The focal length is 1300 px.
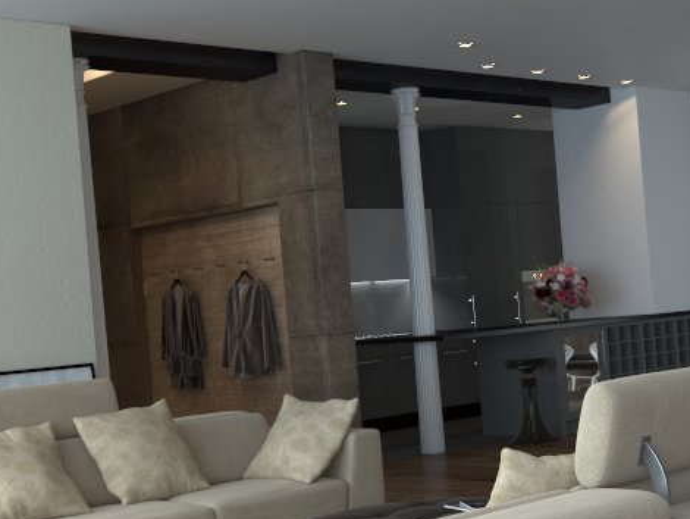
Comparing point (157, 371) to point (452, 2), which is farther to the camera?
point (157, 371)

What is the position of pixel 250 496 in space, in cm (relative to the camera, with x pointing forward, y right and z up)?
(584, -42, -106)

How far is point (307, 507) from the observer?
19.6 feet

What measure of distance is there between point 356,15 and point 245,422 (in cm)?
288

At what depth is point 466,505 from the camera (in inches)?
195

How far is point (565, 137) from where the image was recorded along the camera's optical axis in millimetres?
12277

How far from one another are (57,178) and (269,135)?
2.03m

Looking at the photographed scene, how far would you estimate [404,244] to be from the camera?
13.3m

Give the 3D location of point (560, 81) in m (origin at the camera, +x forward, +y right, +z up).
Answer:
(11.14, 1.85, 1.52)

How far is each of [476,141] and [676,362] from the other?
3230 millimetres

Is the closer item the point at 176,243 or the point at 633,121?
the point at 176,243

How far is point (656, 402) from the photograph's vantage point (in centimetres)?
317

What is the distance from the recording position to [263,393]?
384 inches

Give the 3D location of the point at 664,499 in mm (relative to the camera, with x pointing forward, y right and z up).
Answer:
(2928, 733, -549)

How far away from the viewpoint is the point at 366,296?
44.0 ft

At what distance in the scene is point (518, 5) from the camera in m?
8.17

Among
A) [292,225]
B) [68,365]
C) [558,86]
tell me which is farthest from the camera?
[558,86]

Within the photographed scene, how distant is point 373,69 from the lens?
993 centimetres

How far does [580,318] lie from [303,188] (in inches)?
161

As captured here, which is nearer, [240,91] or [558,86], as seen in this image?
[240,91]

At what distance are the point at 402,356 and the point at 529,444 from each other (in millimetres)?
2539

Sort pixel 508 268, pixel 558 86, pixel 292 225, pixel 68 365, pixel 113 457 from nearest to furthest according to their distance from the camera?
pixel 113 457 → pixel 68 365 → pixel 292 225 → pixel 558 86 → pixel 508 268

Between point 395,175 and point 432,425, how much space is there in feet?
12.4
